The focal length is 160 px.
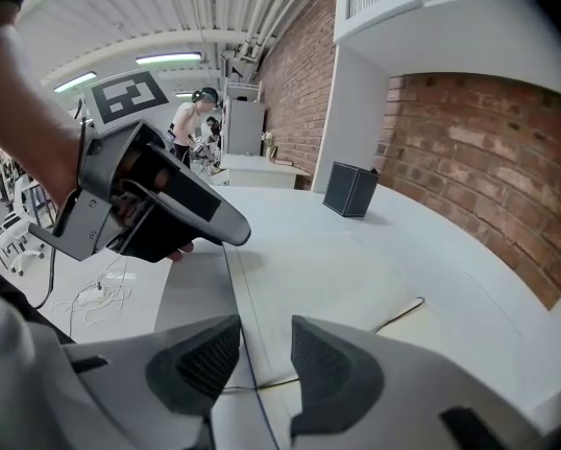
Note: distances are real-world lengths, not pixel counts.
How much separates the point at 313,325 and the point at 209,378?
0.071 meters

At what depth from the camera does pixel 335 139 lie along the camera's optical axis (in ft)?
1.601

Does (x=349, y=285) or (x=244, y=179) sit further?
(x=244, y=179)

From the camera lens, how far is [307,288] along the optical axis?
146 millimetres

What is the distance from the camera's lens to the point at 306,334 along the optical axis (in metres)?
0.084

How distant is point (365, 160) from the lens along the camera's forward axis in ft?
1.846

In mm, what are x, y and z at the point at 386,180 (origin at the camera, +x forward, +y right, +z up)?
(592, 435, 189)

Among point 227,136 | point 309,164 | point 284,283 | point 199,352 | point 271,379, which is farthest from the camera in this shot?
point 227,136

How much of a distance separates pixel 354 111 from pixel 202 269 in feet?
2.030

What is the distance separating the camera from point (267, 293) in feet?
0.456

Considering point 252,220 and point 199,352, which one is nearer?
point 199,352

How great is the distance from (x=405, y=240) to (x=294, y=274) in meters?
0.345

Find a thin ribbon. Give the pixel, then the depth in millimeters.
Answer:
(400,314), 134 millimeters

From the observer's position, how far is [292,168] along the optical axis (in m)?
1.263

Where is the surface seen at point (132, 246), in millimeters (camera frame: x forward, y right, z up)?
(119, -146, -19)

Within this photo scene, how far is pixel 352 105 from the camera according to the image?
0.444 meters

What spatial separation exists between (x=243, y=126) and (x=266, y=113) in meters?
0.451

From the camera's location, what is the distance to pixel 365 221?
15.43 inches
